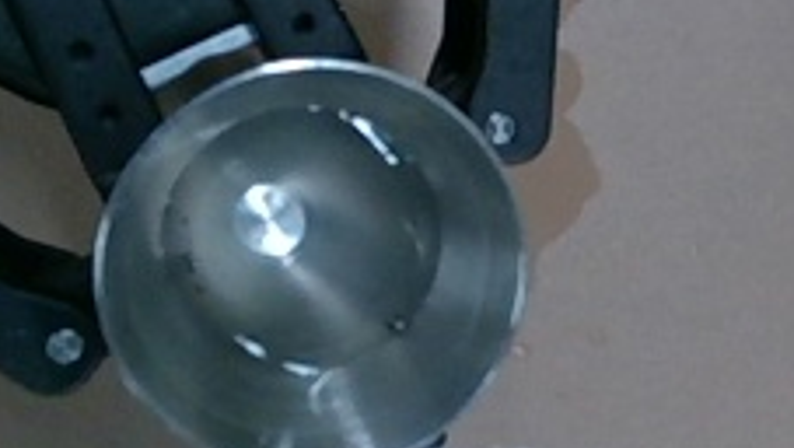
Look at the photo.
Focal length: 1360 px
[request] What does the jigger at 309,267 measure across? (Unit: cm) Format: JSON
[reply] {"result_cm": 4.5}
